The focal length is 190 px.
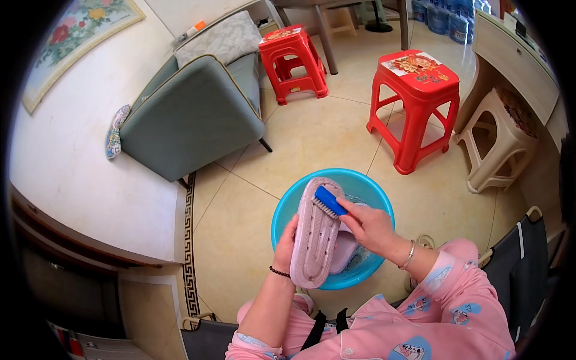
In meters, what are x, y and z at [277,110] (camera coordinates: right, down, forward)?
(-0.109, -0.538, 1.331)

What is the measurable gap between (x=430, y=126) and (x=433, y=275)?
0.917 metres

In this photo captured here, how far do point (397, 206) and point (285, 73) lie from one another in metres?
1.354

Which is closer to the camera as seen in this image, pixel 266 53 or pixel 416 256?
pixel 416 256

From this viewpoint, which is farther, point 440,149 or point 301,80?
point 301,80

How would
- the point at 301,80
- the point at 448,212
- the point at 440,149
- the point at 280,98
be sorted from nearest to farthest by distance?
the point at 448,212 < the point at 440,149 < the point at 301,80 < the point at 280,98

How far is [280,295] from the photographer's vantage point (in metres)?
0.307

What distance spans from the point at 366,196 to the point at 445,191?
0.517 m

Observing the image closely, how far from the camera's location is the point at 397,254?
269 millimetres

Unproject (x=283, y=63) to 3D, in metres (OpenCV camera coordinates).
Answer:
(-0.070, -0.969, 1.297)

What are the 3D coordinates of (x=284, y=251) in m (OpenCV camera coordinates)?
(-0.015, 0.133, 0.333)

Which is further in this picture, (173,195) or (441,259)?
(173,195)

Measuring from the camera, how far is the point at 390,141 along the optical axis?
75.1 cm

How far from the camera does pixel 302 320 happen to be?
14.32 inches

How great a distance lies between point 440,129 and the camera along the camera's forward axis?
2.456 feet

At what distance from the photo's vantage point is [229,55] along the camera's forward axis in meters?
1.201

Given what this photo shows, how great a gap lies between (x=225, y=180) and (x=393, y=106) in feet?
3.928

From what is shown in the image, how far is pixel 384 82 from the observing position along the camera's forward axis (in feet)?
1.947

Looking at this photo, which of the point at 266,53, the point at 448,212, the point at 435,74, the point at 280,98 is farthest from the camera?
the point at 280,98

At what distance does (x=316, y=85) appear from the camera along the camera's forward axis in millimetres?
1109

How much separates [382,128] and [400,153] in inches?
5.79

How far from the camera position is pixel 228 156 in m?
1.287

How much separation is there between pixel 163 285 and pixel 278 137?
1.454 meters
